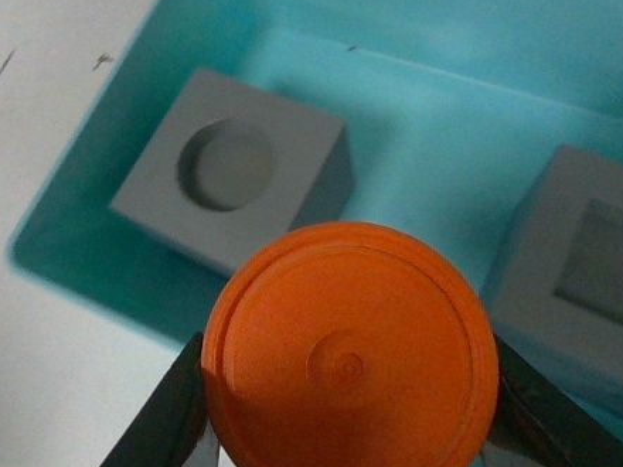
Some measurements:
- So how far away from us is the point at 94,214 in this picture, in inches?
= 11.6
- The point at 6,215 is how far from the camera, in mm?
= 376
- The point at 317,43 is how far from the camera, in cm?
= 39.0
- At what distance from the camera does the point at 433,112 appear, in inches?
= 14.3
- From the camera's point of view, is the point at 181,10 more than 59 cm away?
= nope
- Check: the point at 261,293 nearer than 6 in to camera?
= yep
